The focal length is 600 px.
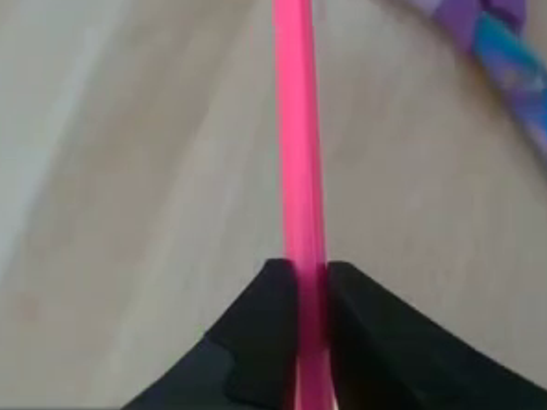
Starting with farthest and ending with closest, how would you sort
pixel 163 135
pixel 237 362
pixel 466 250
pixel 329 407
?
pixel 163 135 → pixel 466 250 → pixel 329 407 → pixel 237 362

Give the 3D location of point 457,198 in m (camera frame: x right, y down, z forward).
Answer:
(0.057, -0.002, 0.188)

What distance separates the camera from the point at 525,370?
0.174 m

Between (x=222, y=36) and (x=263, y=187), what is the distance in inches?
2.30

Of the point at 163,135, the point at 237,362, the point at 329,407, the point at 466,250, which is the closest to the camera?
the point at 237,362

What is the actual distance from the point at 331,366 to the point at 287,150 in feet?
0.125

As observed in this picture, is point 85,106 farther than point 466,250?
Yes

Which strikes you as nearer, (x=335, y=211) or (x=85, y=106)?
(x=335, y=211)

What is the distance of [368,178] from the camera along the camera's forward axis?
0.634 ft

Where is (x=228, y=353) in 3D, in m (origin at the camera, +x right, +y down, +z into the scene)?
(-0.005, 0.017, 0.071)

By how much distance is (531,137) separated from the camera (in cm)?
18.8

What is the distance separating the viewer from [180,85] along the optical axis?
21.0 centimetres

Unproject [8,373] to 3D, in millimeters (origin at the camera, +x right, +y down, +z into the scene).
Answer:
(-88, 56, 196)

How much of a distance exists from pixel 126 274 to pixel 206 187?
0.128 feet

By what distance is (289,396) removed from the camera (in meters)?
0.077

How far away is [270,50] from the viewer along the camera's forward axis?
0.208 m

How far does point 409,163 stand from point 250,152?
52mm

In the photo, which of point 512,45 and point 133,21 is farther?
point 133,21

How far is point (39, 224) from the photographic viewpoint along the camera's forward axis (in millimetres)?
206

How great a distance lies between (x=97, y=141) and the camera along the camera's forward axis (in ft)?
0.689

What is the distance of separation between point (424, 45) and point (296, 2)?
0.335 ft

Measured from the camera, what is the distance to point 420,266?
0.185m

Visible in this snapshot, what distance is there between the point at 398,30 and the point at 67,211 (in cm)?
12.9
